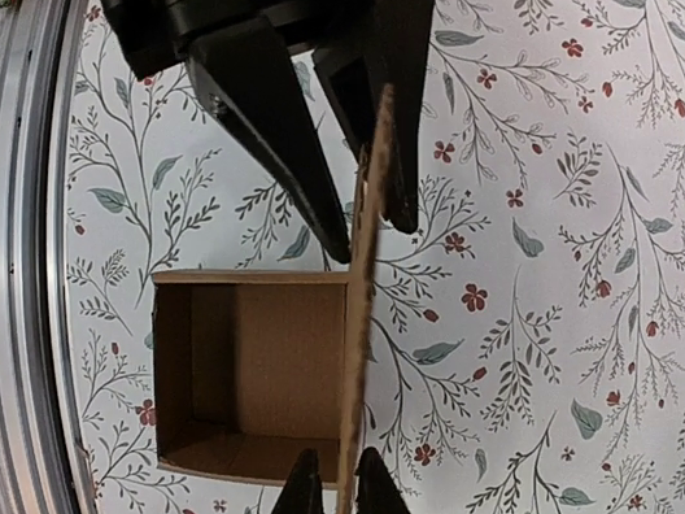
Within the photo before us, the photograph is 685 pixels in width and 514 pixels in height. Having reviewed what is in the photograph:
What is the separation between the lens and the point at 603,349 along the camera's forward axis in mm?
260

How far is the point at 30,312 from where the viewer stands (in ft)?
0.910

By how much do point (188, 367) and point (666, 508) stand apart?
38.0 cm

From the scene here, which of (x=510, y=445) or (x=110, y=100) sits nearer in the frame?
(x=510, y=445)

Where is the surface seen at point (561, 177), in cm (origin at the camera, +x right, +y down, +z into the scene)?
(14.5, -5.2, 26.6)

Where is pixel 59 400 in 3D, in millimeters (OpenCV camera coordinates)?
(-211, 110, 274)

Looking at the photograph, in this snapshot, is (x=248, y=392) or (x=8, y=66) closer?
(x=248, y=392)

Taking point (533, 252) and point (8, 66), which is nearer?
point (533, 252)

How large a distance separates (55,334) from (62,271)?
0.154ft

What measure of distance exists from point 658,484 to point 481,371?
0.624 ft

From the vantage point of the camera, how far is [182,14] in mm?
87

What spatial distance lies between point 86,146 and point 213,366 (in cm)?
18.4

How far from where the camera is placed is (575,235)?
0.264 meters

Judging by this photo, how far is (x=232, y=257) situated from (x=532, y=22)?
0.269 metres

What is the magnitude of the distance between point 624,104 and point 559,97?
0.057 m

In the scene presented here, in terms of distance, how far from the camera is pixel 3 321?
0.904 feet

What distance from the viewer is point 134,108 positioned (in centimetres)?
27.9

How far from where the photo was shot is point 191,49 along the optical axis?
93 mm

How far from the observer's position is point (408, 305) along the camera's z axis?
26.6 cm

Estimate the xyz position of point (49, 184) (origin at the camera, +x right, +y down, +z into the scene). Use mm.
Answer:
(-220, -52, 280)

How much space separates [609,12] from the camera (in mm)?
271
